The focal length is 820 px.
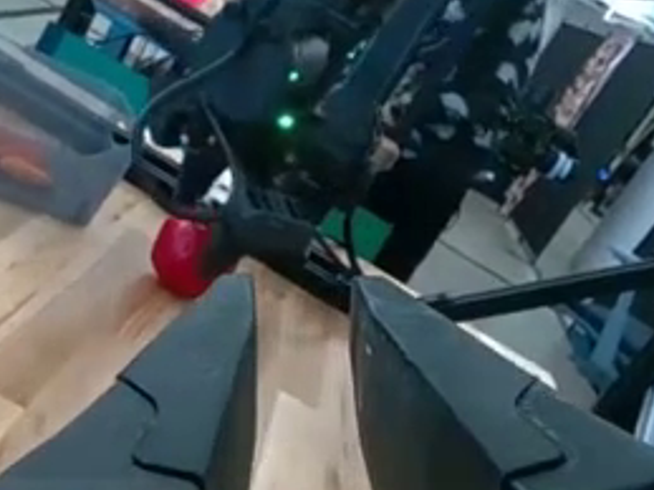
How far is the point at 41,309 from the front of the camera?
510 mm

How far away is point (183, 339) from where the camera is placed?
0.272 ft

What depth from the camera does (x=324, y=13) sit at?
49.4cm

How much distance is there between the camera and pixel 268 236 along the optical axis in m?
0.519

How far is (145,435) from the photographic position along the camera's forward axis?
0.063 m

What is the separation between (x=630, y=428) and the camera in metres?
0.806

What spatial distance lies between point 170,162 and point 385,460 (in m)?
0.760

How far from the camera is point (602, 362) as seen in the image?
276.9cm

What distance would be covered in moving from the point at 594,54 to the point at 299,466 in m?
5.053

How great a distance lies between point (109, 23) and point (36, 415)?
1534 mm

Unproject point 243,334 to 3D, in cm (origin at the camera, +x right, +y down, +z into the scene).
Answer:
(-0.9, 0.9, 8.6)

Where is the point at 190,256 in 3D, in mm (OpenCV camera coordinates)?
(-105, 8, 619)

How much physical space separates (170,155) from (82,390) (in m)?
0.437

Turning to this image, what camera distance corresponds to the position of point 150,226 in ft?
2.354

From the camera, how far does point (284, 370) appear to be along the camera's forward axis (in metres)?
0.630

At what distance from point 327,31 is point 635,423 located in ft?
1.669

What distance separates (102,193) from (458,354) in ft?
1.903

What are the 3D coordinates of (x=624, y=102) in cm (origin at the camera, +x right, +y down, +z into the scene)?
(179.4, -87.7, 512.3)
